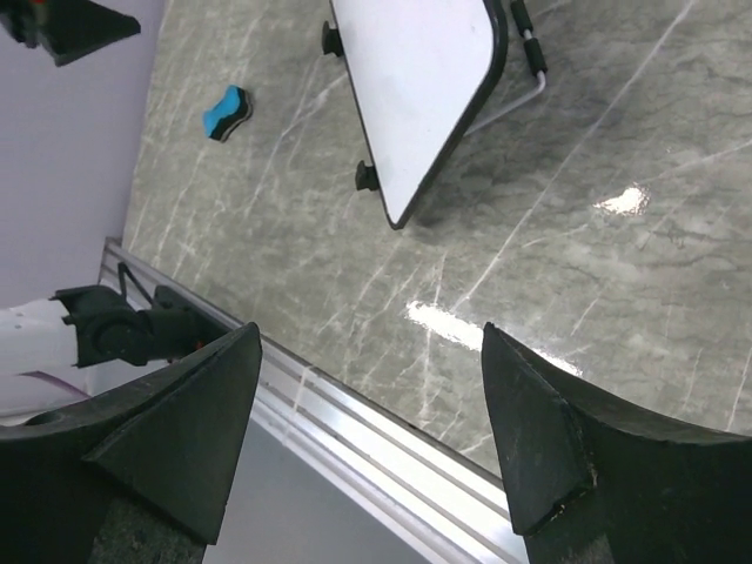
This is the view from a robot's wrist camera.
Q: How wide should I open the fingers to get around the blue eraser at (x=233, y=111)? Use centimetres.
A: 3.4 cm wide.
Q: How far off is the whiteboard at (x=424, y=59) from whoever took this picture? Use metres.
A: Somewhere near 0.263 m.
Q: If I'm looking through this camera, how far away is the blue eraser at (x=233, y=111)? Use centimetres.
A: 53.1 cm or so.
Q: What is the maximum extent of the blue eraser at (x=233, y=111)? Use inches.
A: My estimate is 2.9 in.
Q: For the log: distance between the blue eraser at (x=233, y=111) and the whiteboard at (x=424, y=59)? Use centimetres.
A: That's roughly 34.1 cm.
